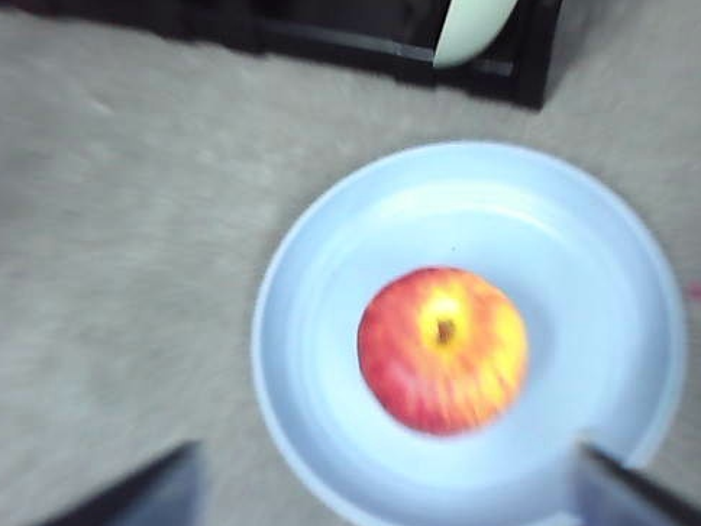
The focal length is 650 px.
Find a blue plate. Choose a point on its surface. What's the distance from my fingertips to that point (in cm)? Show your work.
Where the fingertips would meet: pixel (391, 457), depth ≈ 13.4 cm
Blue plate: pixel (504, 213), depth ≈ 34.3 cm
Ahead = object depth - fingertip depth = 34.3 - 13.4 = 20.9 cm
Right of the fingertips ≈ 5.9 cm
Down from the fingertips ≈ -8.8 cm
Distance = √(ahead² + right² + down²) = √(20.9² + 5.9² + (-8.8)²) = 23.4 cm
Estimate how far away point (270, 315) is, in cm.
32.2
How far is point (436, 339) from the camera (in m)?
0.26
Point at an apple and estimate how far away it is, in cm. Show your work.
Location: (443, 348)
Opposite edges: (358, 350), (526, 350)
Apparent span = 526 - 358 = 168 px
Real span ≈ 6.9 cm
Distance from the camera = focal length × real span / apparent span = 650 × 6.9 / 168 = 26.7 cm
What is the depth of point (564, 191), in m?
0.33
